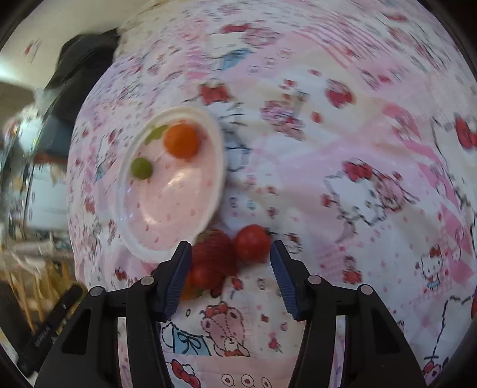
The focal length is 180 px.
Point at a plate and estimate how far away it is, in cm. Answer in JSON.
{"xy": [161, 210], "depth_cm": 22.7}
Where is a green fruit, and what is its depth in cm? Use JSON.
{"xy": [141, 167], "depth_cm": 23.4}
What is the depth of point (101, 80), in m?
0.420
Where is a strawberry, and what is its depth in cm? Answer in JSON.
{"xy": [212, 249], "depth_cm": 13.9}
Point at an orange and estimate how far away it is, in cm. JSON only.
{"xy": [181, 138], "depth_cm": 19.0}
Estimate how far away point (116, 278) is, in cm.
23.1
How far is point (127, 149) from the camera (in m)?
0.252
